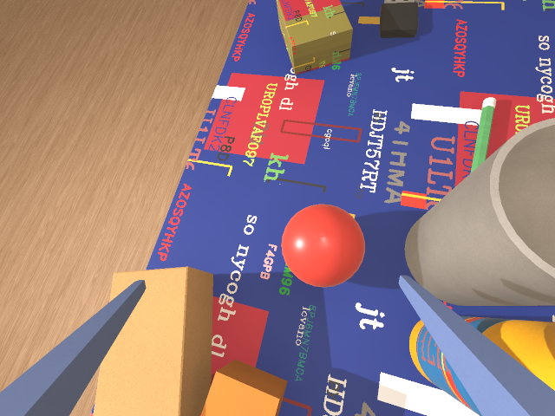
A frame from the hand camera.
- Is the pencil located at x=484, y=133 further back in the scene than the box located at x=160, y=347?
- yes
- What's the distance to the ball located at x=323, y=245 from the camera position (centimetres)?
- 16.4 centimetres
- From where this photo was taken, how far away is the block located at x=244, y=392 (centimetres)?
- 15.9 centimetres
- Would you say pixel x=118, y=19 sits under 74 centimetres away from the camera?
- no
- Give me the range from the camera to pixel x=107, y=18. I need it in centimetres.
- 185.7 centimetres
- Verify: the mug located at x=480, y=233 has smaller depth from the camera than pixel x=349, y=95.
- yes
